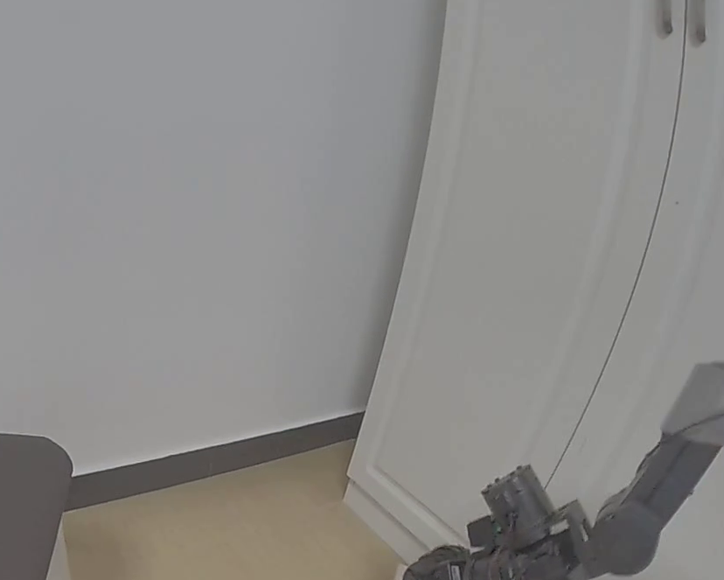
(1) How far away from the viewer does the spot at (220, 331) sit? Reply in plain English.
Solution: I'd estimate 884 millimeters.
(2) What distance separates the spot at (459, 237) from the camera? Reply in plain English.
Solution: That's 821 millimeters.
(3) what depth is the spot at (330, 324) at
Reply in plain English.
Solution: 1097 millimeters or so.
(4) Estimate the distance between the camera and the spot at (52, 366). Reply in plain English.
Solution: Roughly 646 millimeters from the viewpoint.
(5) What's the range from the camera to the spot at (531, 184)? Reply in plain English.
Solution: Close to 727 millimeters.
